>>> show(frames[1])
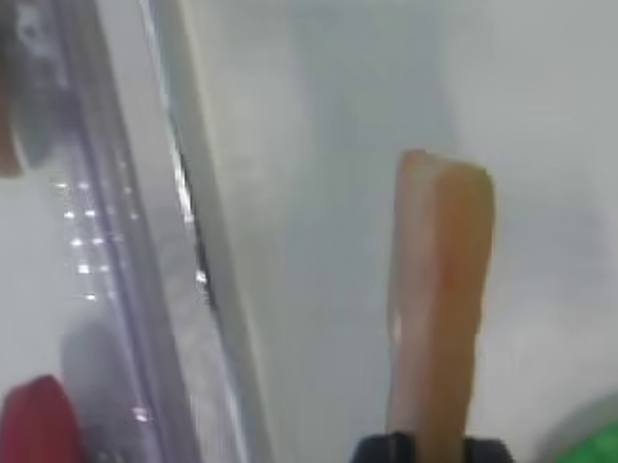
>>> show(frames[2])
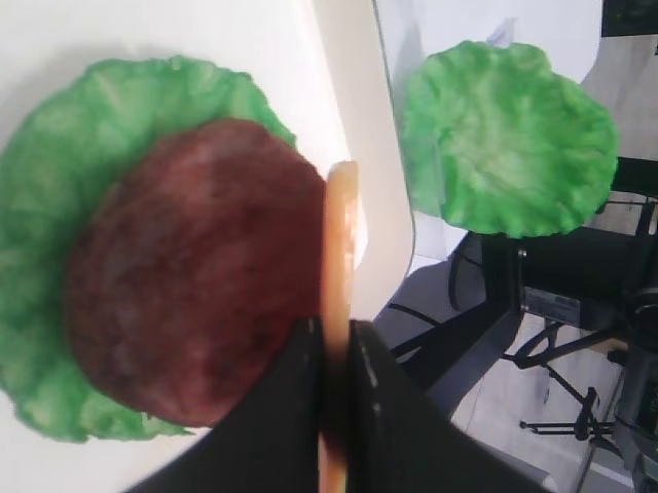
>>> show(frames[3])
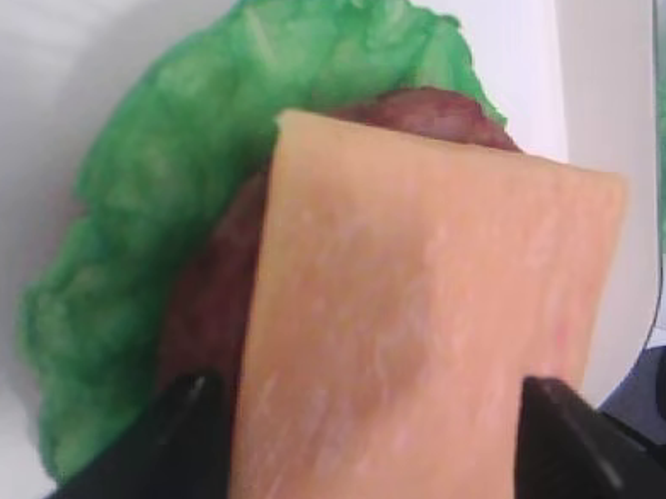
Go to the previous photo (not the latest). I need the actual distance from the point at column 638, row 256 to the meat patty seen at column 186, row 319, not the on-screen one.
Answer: 16.4 in
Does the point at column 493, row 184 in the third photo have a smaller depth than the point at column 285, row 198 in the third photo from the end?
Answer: yes
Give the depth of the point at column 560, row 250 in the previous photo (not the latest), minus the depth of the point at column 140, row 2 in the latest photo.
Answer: 12.1 in
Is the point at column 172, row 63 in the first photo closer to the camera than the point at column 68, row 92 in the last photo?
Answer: no
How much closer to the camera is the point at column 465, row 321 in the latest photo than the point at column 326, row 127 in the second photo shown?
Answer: 3.4 in
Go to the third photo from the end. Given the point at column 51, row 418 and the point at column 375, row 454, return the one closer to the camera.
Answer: the point at column 375, row 454
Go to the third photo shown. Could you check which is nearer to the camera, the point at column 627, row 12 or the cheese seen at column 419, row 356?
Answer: the cheese seen at column 419, row 356
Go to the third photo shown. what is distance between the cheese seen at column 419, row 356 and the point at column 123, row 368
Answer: 1.9 in
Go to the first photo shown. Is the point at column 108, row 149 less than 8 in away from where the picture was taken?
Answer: no
